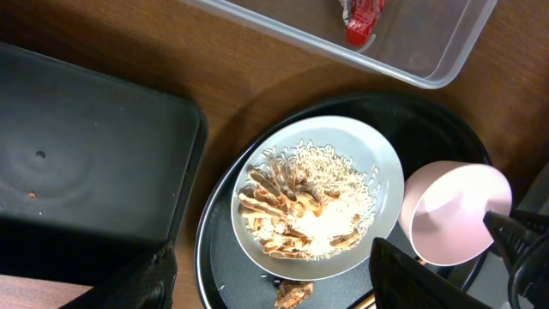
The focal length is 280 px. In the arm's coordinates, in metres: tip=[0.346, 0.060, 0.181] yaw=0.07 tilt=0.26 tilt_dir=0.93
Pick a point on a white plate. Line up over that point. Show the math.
White plate: at (358, 142)
Where the gripper would land: (241, 140)
Error right in the picture ≈ 0.122 m
Error up in the picture ≈ -0.005 m
Picture right, in the arm's axes = (cos(yaw), sin(yaw)) = (cos(0.07), sin(0.07)) = (0.998, 0.070)
Picture up, in the arm's axes = (-sin(yaw), cos(yaw)) = (-0.070, 0.998)
Move = error right · picture right + error up · picture up = 0.122 · (0.998, 0.070) + (-0.005) · (-0.070, 0.998) = (0.122, 0.004) m
New position = tip + move = (0.346, 0.060) + (0.122, 0.004) = (0.468, 0.064) m
Distance to move = √(0.122² + 0.004²) = 0.122 m
Lined up already (within 0.02 m)? 0.122 ≥ 0.02, so no
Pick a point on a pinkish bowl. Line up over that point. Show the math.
Pinkish bowl: at (455, 190)
Where the gripper would land: (241, 140)
Error right in the picture ≈ 0.256 m
Error up in the picture ≈ -0.068 m
Picture right, in the arm's axes = (cos(yaw), sin(yaw)) = (cos(0.07), sin(0.07)) = (0.998, 0.070)
Picture up, in the arm's axes = (-sin(yaw), cos(yaw)) = (-0.070, 0.998)
Move = error right · picture right + error up · picture up = 0.256 · (0.998, 0.070) + (-0.068) · (-0.070, 0.998) = (0.260, -0.050) m
New position = tip + move = (0.346, 0.060) + (0.260, -0.050) = (0.606, 0.010) m
Distance to move = √(0.260² + (-0.050)²) = 0.265 m
Lined up already (within 0.02 m)? 0.265 ≥ 0.02, so no
